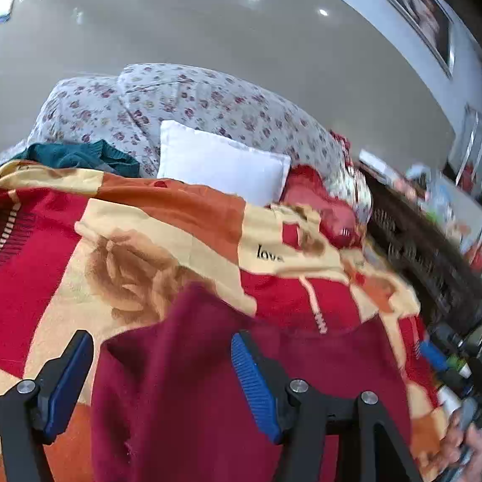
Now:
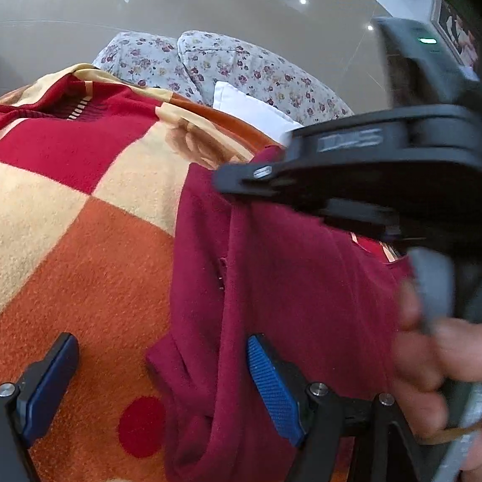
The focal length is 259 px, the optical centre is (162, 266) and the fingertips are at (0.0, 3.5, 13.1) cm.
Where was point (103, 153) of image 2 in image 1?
[24, 327]
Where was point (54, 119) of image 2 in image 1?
out of view
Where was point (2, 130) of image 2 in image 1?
out of view
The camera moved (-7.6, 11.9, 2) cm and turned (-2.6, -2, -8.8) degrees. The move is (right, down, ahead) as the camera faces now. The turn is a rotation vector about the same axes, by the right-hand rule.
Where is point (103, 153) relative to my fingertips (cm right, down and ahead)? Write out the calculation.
Match in image 1: (24, 327)
Lens distortion: too large to triangulate
Depth by eye ≈ 19.1 cm
Right of the camera ≈ -4.8 cm
Down from the camera ≈ -9.1 cm
From the fingertips = (right, down, depth) - fingertips = (-4.8, -9.1, 19.1) - (0.0, 3.5, 13.1) = (-4.8, -12.6, 6.0) cm
If I closed now, would that point be between the fingertips? no
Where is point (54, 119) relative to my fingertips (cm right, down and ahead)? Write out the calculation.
Match in image 1: out of view, so can't triangulate
Depth by eye ≈ 21.4 cm
Right of the camera ≈ -11.0 cm
Down from the camera ≈ -14.9 cm
From the fingertips = (right, down, depth) - fingertips = (-11.0, -14.9, 21.4) - (0.0, 3.5, 13.1) = (-11.0, -18.4, 8.3) cm
If I closed now, would that point be between the fingertips? no
